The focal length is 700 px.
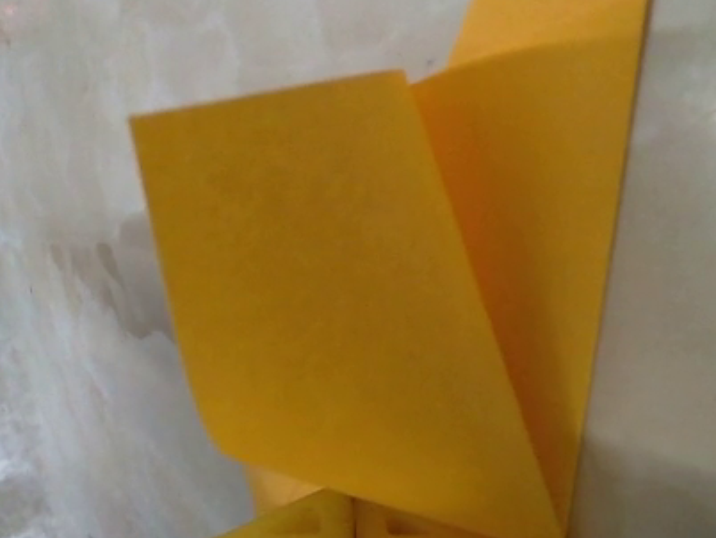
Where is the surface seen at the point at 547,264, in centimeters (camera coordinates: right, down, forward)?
(1.7, 0.0, 6.4)

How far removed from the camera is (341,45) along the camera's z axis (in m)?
0.080

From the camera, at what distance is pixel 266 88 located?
0.093 meters

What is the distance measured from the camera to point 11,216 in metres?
0.210

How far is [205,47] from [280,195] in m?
0.048

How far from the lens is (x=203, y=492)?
14.2 centimetres

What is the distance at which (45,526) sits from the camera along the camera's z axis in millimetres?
279

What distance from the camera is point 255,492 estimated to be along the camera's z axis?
122mm

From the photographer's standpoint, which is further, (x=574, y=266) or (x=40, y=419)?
(x=40, y=419)

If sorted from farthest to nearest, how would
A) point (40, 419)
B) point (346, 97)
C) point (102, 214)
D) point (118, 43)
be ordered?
point (40, 419) → point (102, 214) → point (118, 43) → point (346, 97)

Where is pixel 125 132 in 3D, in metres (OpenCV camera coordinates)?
(-0.044, -0.026, 0.131)

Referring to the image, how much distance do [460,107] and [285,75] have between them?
0.030m

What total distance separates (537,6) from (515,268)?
0.077 feet

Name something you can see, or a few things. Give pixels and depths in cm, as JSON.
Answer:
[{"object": "paper", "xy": [349, 309], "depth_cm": 6.6}]

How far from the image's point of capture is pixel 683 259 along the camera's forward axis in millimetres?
55

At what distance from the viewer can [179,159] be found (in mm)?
66

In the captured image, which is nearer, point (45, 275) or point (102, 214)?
point (102, 214)
